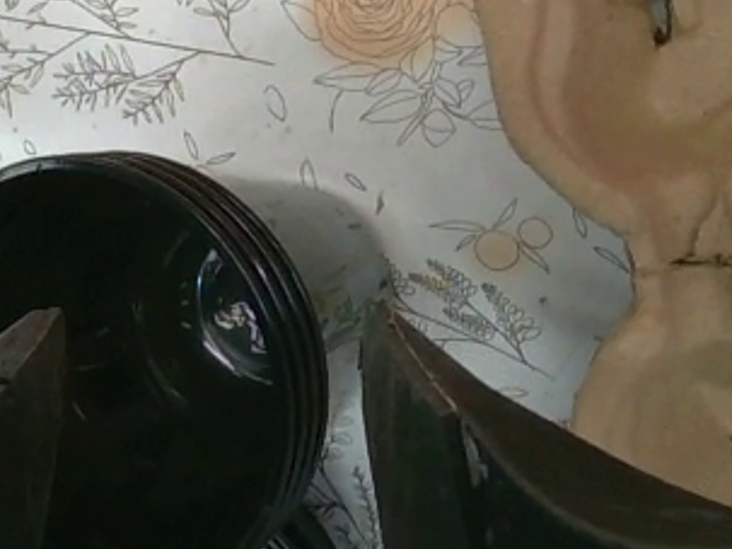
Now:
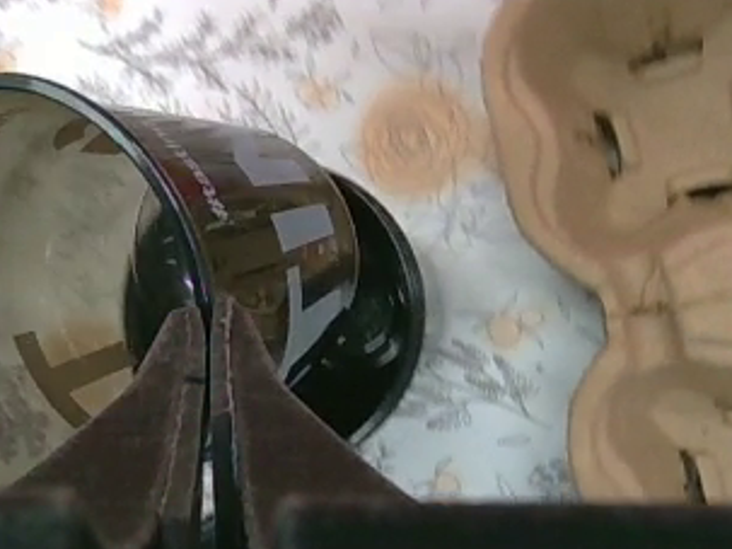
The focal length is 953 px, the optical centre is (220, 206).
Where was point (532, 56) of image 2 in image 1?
out of view
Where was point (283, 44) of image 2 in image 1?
out of view
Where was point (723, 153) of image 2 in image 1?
out of view
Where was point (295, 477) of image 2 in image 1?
on the gripper
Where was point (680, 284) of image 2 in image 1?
out of view
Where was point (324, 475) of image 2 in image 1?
on the gripper
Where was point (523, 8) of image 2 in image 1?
out of view
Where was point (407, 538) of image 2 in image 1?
on the gripper
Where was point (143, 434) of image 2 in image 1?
on the gripper
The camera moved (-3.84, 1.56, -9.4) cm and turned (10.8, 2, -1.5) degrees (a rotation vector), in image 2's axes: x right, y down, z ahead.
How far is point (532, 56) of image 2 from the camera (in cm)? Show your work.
Match in image 1: out of view, so can't triangulate
Estimated depth ~ 28.6 cm
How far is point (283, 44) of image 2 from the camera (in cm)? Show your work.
Match in image 1: out of view, so can't triangulate
Estimated depth ~ 38.6 cm
